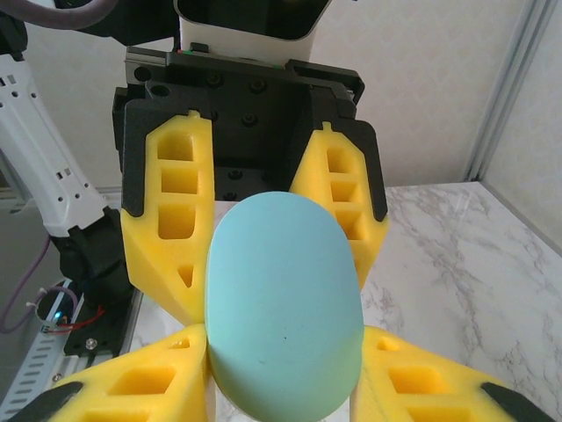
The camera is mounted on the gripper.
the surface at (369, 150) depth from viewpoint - 13.2 centimeters
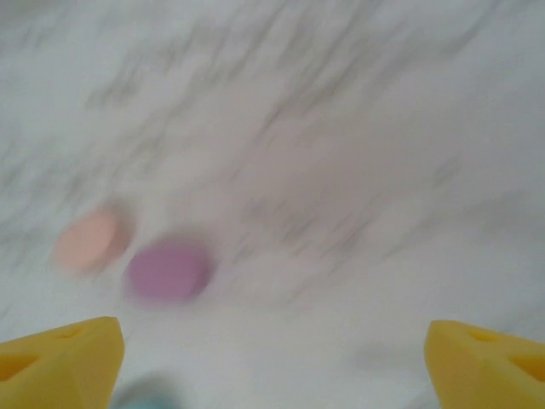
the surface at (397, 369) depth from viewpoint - 19.8 centimeters
